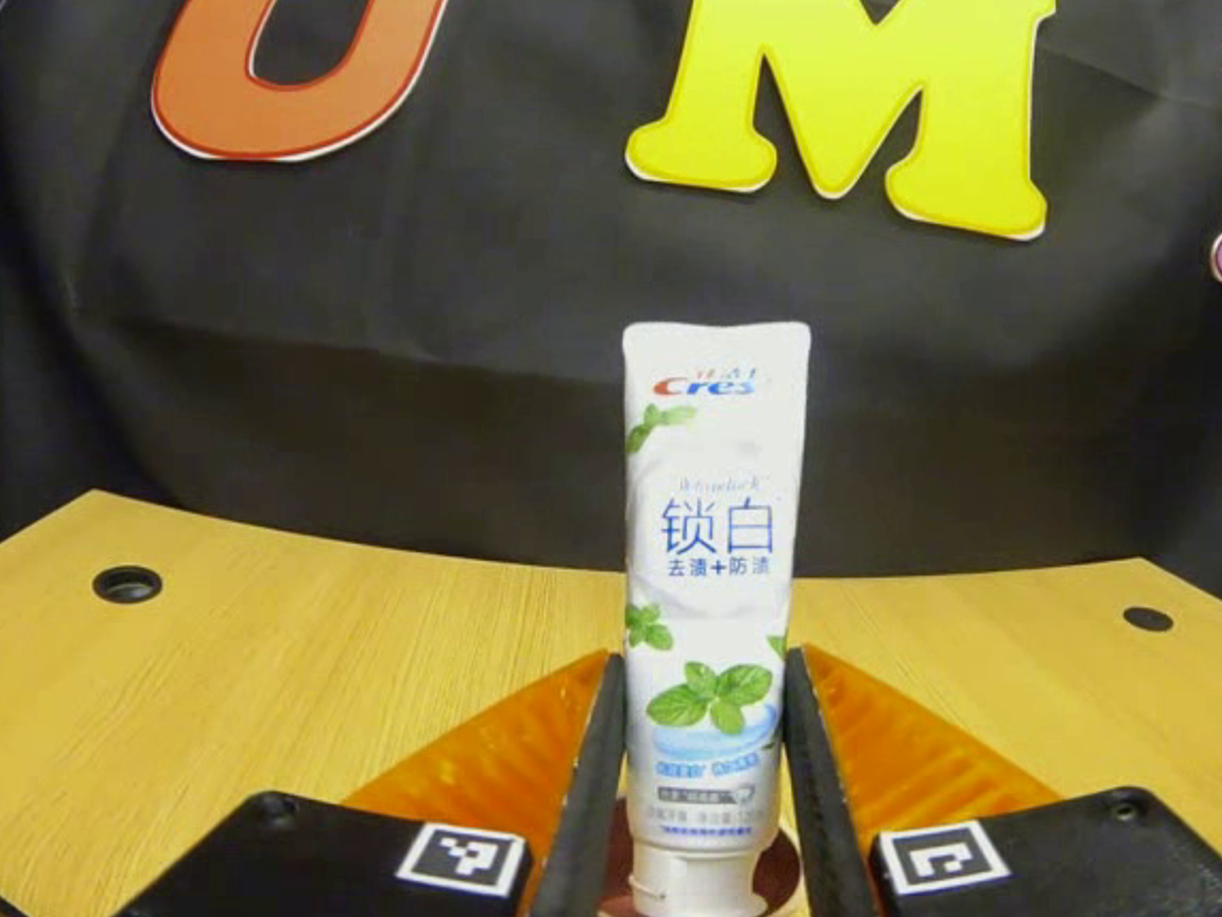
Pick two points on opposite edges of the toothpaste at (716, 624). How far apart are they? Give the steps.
Physical span ≈ 2.9 cm
Edges: (625, 624), (788, 624)
Apparent span = 788 − 625 = 163 px
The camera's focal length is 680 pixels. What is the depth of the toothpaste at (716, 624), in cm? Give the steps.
Depth = focal length × physical span / apparent span = 680 × 2.9 / 163 = 12.1 cm
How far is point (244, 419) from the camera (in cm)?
43.7
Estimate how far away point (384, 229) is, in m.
0.439
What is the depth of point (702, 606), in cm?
11.1
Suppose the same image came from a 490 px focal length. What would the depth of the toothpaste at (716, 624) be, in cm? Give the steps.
Depth = focal length × physical span / apparent span = 490 × 2.9 / 163 = 8.7 cm
